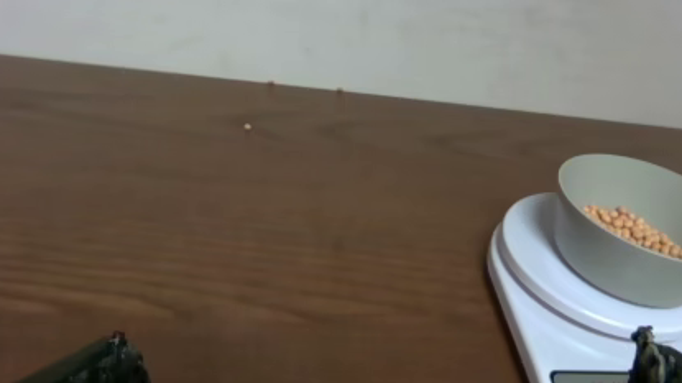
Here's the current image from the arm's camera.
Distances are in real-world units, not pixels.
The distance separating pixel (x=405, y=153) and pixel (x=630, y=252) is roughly 26 cm.
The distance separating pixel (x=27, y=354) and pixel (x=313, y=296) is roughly 15 cm.
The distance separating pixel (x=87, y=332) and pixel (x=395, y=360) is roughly 17 cm.
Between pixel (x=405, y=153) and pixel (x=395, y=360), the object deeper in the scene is pixel (x=405, y=153).
